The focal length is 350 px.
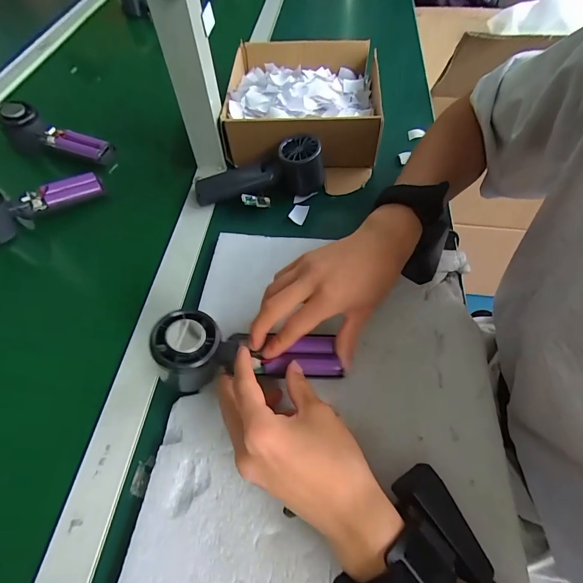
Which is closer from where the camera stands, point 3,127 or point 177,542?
point 177,542

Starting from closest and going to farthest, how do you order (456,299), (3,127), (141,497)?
(141,497), (456,299), (3,127)

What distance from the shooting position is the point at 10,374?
0.54 metres

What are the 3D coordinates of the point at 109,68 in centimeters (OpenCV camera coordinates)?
(-49.3, -60.2, 94.5)

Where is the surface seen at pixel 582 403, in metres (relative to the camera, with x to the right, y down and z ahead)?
(0.188, 0.073, 0.225)

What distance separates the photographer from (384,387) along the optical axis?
320 millimetres

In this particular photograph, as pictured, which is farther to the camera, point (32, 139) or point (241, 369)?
point (32, 139)

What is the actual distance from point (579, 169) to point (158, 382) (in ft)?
1.22

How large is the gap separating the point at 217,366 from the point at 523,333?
0.865 feet

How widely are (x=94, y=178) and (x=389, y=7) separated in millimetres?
877

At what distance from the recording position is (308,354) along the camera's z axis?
1.021ft

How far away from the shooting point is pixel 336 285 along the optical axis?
27.8 centimetres

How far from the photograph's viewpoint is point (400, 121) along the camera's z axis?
1.30 metres

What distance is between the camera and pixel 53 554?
0.26 m

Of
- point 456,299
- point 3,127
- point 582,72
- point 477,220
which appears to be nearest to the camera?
point 582,72

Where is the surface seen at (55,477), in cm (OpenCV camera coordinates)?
(-36.1, 28.5, 53.6)

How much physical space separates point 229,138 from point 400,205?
0.26m

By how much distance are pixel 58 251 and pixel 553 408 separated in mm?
576

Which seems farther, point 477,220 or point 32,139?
point 477,220

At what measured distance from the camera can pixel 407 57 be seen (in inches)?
42.95

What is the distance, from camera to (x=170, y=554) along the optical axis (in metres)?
0.25

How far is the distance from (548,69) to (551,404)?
261 mm

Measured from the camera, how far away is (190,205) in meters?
0.46
